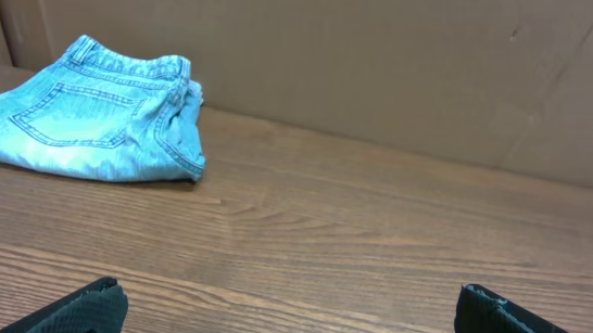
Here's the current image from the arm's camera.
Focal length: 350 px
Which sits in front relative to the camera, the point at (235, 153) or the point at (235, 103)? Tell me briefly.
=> The point at (235, 153), by the look of it.
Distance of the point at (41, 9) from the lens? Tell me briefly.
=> Looks like 56.1 centimeters.
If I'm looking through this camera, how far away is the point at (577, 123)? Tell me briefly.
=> I'd say 57.7 centimeters.
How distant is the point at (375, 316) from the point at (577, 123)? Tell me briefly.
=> approx 51.8 centimeters
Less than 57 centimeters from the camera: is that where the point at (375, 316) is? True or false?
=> True.
